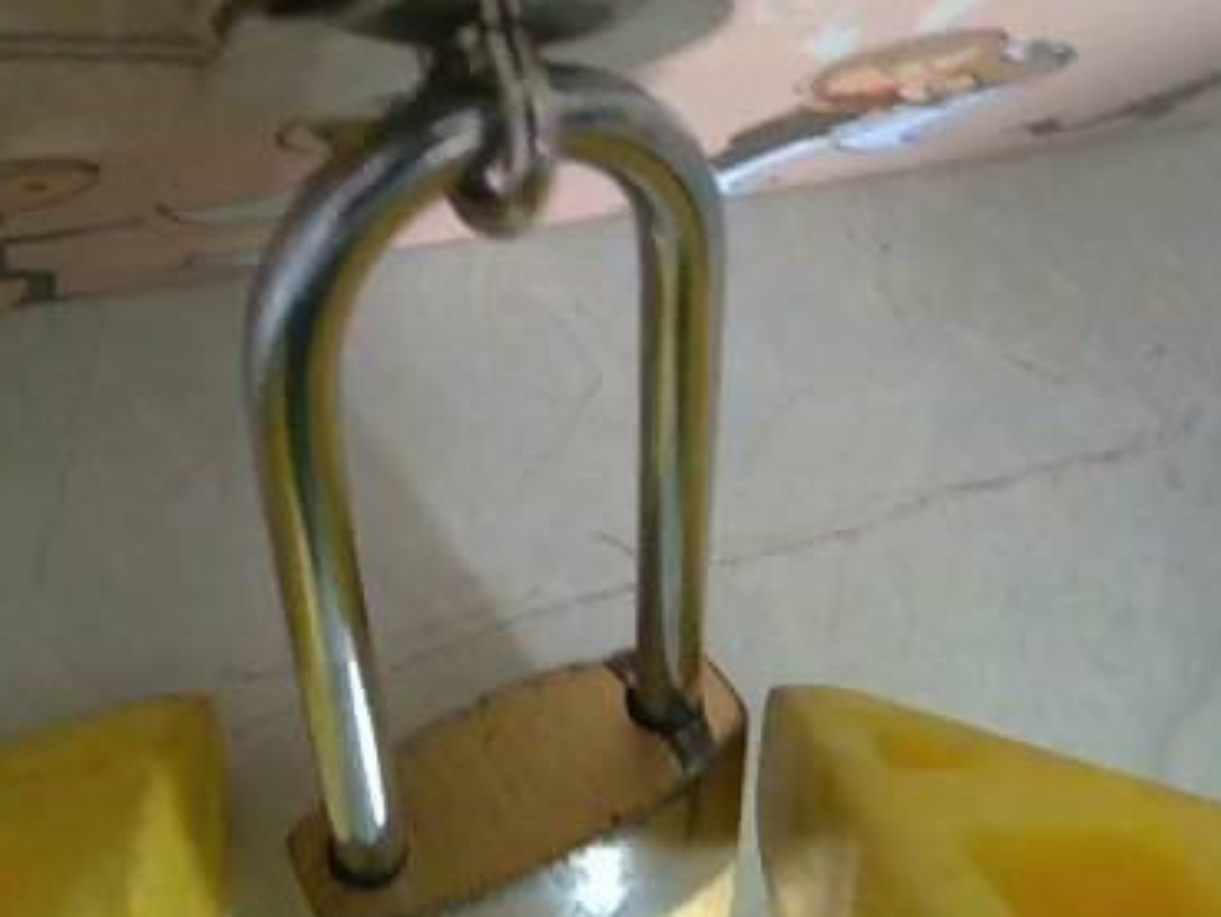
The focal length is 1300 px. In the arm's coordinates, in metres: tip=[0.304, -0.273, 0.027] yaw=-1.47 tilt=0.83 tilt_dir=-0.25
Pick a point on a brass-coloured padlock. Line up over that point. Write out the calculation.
Brass-coloured padlock: pixel (517, 829)
Spot straight below the gripper: (488, 761)
Gap right in the image ≈ -0.005 m, after correcting for the viewing angle (in raw pixels, the point is right of the landing spot)
Gap up in the image ≈ -0.002 m
Image right, in the arm's axes = (cos(yaw), sin(yaw)) = (cos(-1.47), sin(-1.47)) = (0.101, -0.995)
Image up, in the arm's axes = (-sin(yaw), cos(yaw)) = (0.995, 0.101)
Move = gap right × image right + gap up × image up = -0.005 × (0.101, -0.995) + (-0.002) × (0.995, 0.101) = (-0.002, 0.005) m
New position = tip + move = (0.304, -0.273) + (-0.002, 0.005) = (0.302, -0.268) m
Length of the move = √((-0.002)² + 0.005²) = 0.005 m
Lined up before moving (within 0.02 m)? 0.005 < 0.02, so yes
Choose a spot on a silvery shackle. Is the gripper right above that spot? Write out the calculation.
Silvery shackle: pixel (306, 465)
Spot straight below the gripper: (488, 761)
Gap right in the image ≈ -0.022 m
Gap up in the image ≈ 0.015 m
Image right, in the arm's axes = (cos(yaw), sin(yaw)) = (cos(-1.47), sin(-1.47)) = (0.101, -0.995)
Image up, in the arm's axes = (-sin(yaw), cos(yaw)) = (0.995, 0.101)
Move = gap right × image right + gap up × image up = -0.022 × (0.101, -0.995) + 0.015 × (0.995, 0.101) = (0.013, 0.023) m
New position = tip + move = (0.304, -0.273) + (0.013, 0.023) = (0.317, -0.250) m
Length of the move = √(0.013² + 0.023²) = 0.026 m
Lined up (within 0.02 m)? 0.026 ≥ 0.02, so no
